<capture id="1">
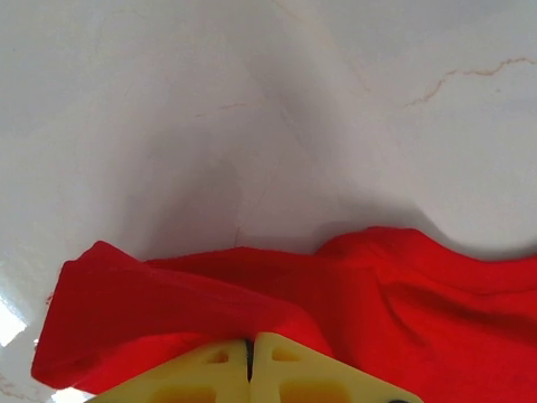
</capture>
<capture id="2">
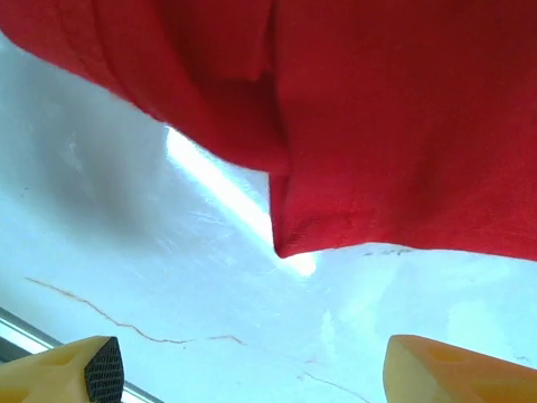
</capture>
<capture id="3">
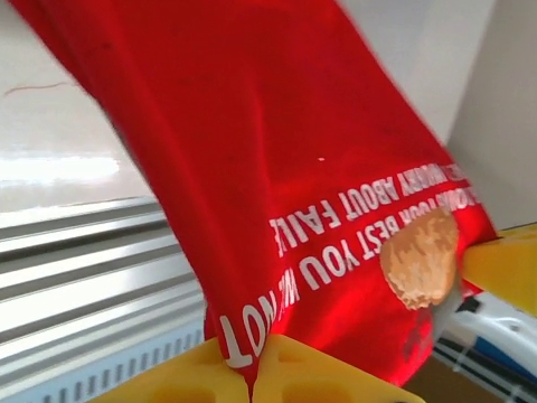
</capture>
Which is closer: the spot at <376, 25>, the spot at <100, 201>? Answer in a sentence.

The spot at <100, 201> is closer to the camera.

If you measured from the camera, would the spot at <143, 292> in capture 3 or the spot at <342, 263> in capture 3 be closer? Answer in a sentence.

The nearer one is the spot at <342, 263> in capture 3.

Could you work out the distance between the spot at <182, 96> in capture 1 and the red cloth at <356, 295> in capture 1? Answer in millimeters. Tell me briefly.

Around 133 millimetres, point to point.

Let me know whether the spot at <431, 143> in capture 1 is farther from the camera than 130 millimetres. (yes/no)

yes

